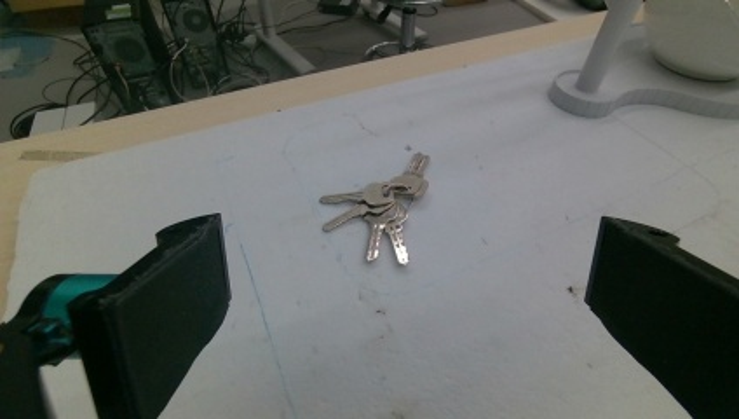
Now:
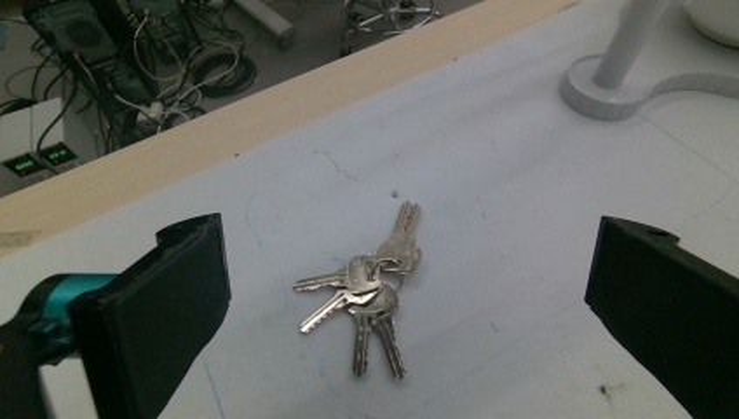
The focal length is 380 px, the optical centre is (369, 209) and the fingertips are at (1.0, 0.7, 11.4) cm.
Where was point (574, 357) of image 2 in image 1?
[548, 266]
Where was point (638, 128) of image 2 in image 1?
[611, 124]
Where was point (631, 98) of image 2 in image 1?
[605, 99]
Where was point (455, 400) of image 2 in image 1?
[449, 286]
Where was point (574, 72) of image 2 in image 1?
[560, 79]
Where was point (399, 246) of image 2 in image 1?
[411, 178]
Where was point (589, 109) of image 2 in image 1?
[571, 105]
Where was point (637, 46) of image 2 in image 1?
[606, 62]
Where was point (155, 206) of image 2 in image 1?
[207, 139]
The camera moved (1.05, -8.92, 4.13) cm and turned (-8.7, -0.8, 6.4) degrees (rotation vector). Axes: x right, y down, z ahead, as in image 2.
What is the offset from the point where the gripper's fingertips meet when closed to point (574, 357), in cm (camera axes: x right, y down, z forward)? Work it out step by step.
Match in image 1: (548, 266)
Lens distortion: small
Corrected for the turn = (548, 266) rotated by (8.7, 0.8, -6.4) degrees = (555, 188)
Disparity in y = 188 - 357 = -169 px
Pixels from centre = 188 - 209 = -21 px
Depth = (focal length · move down - pixels from centre · move ahead) / disparity = (380 · (-8.92) - (-21) · 4.13) / (-169) = (-3389.6 - (-86.73)) / (-169) = -3302.87 / (-169) = 19.5 cm
Right of the camera = (x - centre x) · depth / focal length = (574 - 369) · 19.5 / 380 = 10.5 cm
Down from the camera = (y - centre y) · depth / focal length = (357 - 209) · 19.5 / 380 = 7.6 cm
From the fingertips = (right, down, depth) - fingertips = (10.5, 7.6, 19.5) - (1.0, 0.7, 11.4) = (9.5, 6.9, 8.1) cm
Would the fingertips close on that exact spot? no
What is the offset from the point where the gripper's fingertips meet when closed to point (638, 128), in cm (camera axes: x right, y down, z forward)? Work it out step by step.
Match in image 1: (611, 124)
Lens distortion: small
Corrected for the turn = (611, 124) rotated by (8.7, 0.8, -6.4) degrees = (617, 31)
Disparity in y = 31 - 128 = -97 px
Pixels from centre = 31 - 209 = -178 px
Depth = (focal length · move down - pixels from centre · move ahead) / disparity = (380 · (-8.92) - (-178) · 4.13) / (-97) = (-3389.6 - (-735.14)) / (-97) = -2654.46 / (-97) = 27.4 cm
Right of the camera ≈ 19.6 cm
Down from the camera ≈ -5.9 cm
From the fingertips = (right, down, depth) - fingertips = (19.6, -5.9, 27.4) - (1.0, 0.7, 11.4) = (18.6, -6.6, 16.0) cm
Would the fingertips close on that exact spot? no
